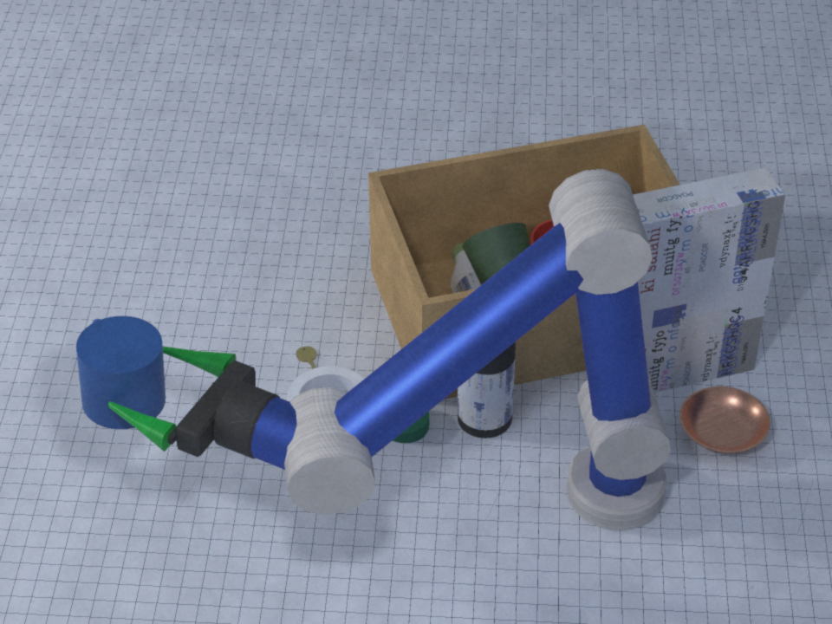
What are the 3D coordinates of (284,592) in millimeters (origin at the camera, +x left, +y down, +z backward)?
(150, 320, -2085)

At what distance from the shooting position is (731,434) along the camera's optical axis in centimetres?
225.5

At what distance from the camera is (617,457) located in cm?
207.0

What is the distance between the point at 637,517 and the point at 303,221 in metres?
0.695

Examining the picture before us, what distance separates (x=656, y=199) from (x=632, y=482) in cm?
33.1

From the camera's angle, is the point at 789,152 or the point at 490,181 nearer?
the point at 490,181

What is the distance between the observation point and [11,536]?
2146mm

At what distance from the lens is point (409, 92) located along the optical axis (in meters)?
2.771

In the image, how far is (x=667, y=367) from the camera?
2286 mm

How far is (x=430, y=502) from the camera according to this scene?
218.2cm

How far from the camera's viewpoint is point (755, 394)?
230.9cm

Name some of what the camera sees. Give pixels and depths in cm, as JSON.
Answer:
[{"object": "key", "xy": [307, 355], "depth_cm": 235.8}, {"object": "bowl", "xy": [724, 419], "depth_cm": 227.3}]

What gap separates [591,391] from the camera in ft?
6.714

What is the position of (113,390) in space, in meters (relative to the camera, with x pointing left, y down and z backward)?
(0.316, 0.082, -1.907)

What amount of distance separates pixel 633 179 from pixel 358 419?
0.785 meters

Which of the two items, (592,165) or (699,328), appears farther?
(592,165)

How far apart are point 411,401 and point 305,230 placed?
735mm
